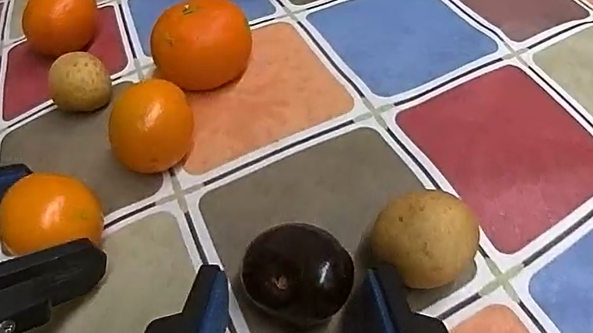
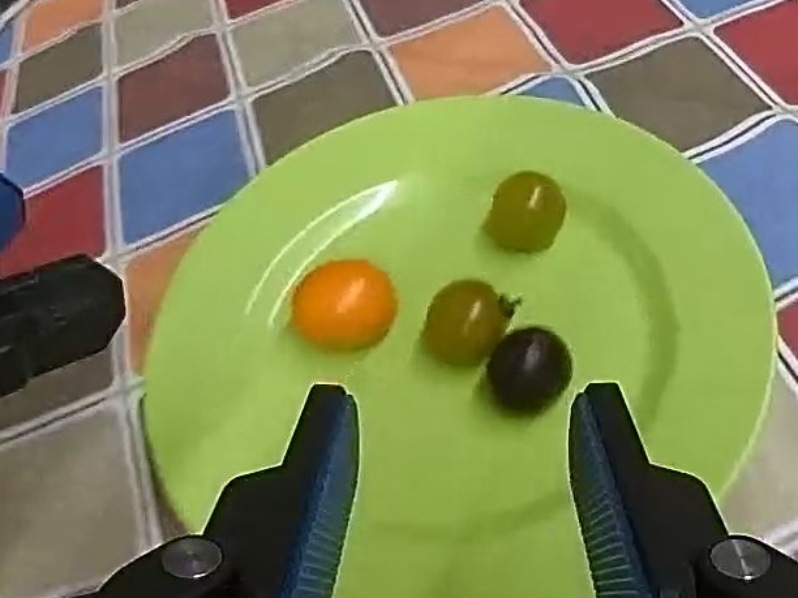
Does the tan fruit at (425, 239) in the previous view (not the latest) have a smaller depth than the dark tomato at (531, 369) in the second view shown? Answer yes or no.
Yes.

